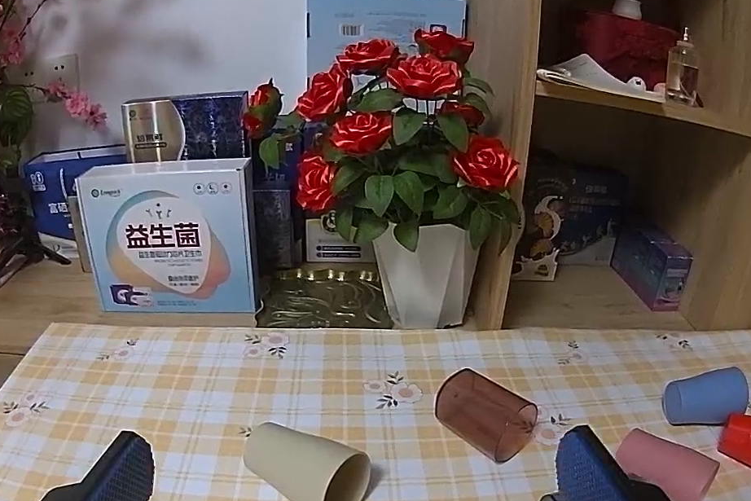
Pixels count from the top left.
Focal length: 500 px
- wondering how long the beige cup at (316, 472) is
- about 12.0 centimetres
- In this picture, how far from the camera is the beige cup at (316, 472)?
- about 39.5 centimetres
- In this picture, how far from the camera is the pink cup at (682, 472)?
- about 37.6 centimetres
